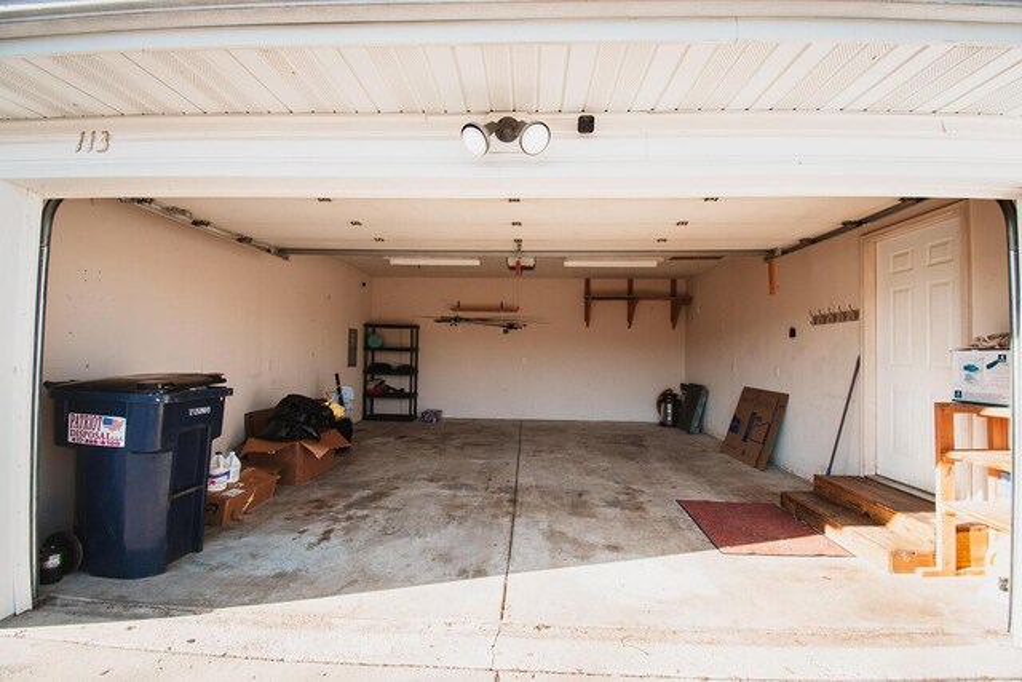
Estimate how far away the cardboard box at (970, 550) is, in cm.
276.6
